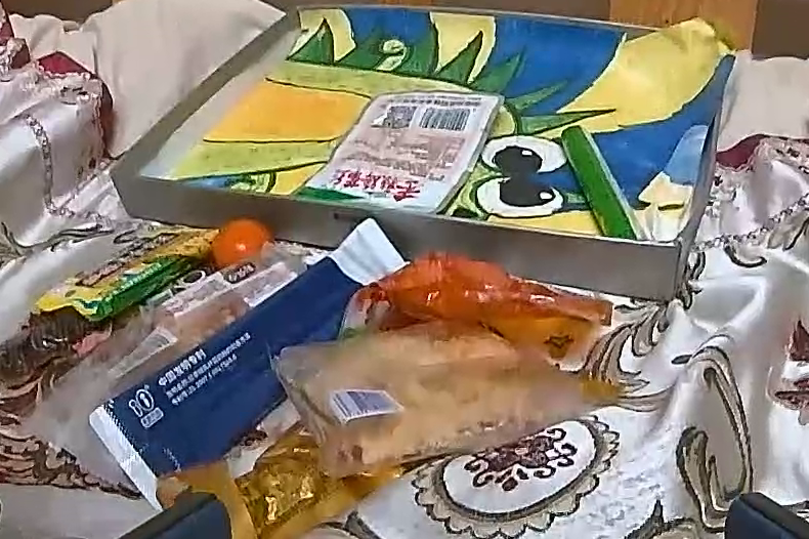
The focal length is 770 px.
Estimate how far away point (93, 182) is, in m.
0.491
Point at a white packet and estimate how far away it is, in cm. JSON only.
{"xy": [414, 148], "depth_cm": 47.3}
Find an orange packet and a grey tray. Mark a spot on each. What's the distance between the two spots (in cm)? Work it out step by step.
Orange packet: pixel (470, 296), depth ≈ 32.0 cm
Grey tray: pixel (224, 214), depth ≈ 42.4 cm
Difference in the image plane ≈ 15.2 cm
Depth difference = 42.4 − 32.0 = 10.4 cm
Distance = √(difference in the image plane² + depth difference²) = √(15.2² + 10.4²) = 18.4 cm
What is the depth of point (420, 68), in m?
0.563
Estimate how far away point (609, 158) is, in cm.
45.6
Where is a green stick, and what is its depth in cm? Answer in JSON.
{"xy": [603, 183], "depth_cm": 41.6}
